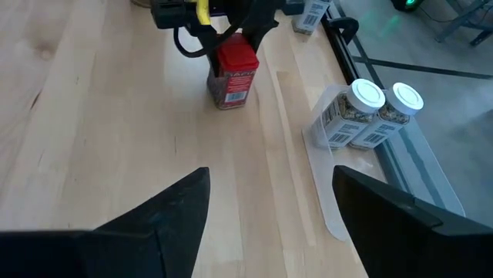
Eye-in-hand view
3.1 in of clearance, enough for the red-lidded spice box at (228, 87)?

yes

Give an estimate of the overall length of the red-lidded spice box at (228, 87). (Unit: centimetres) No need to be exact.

10 cm, roughly.

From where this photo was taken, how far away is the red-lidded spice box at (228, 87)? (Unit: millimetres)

320 mm, roughly.

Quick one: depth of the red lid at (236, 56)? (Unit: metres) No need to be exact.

Close to 0.31 m.

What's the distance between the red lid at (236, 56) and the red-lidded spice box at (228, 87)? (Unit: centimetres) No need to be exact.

About 4 cm.

